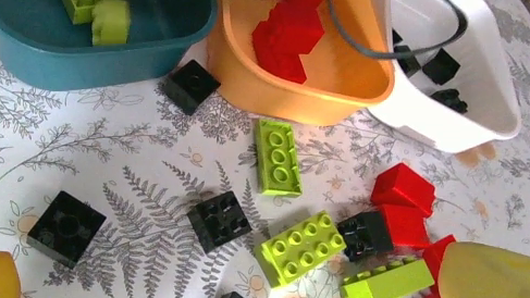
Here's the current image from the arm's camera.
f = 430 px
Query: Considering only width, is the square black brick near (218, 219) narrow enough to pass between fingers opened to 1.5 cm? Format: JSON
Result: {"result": false}
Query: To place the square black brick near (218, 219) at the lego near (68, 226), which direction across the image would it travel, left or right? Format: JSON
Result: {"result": "left"}
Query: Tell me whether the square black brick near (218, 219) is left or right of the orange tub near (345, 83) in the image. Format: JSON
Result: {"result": "left"}
